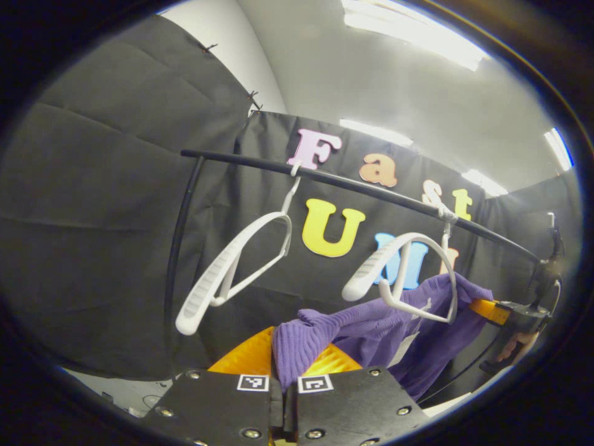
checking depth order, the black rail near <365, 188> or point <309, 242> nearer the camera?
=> The black rail near <365, 188> sits closer.
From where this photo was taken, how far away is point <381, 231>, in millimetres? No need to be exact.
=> Estimated at 998 mm.
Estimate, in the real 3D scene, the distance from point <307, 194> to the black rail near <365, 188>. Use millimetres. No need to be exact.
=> About 757 mm.
